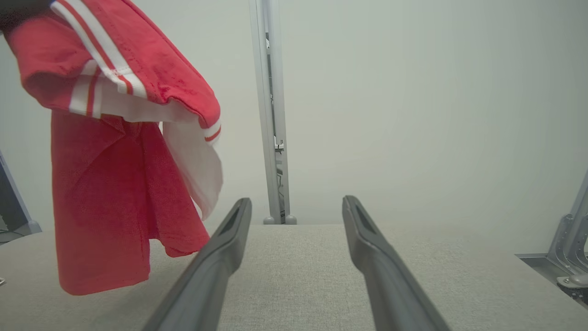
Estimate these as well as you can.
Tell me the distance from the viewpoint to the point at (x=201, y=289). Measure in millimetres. 65
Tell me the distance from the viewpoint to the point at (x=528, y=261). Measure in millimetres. 761
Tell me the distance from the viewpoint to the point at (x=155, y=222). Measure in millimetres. 254
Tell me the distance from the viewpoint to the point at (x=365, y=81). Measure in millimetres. 632
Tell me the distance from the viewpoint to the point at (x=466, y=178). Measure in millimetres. 684
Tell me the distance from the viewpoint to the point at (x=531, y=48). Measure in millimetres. 567
